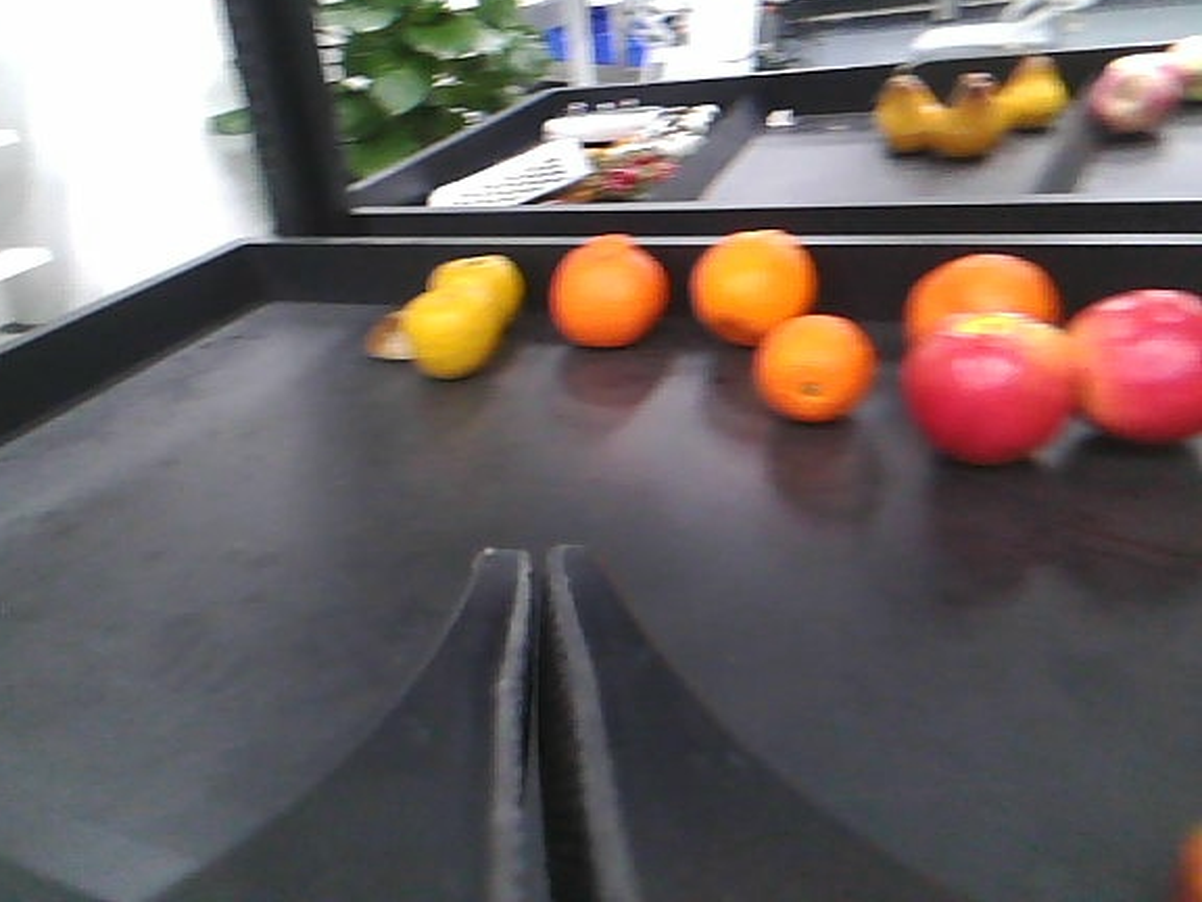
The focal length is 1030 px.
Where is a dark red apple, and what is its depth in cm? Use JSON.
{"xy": [1134, 339], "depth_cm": 60.0}
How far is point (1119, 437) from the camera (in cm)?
65.5
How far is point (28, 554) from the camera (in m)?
0.70
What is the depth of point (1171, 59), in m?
1.33
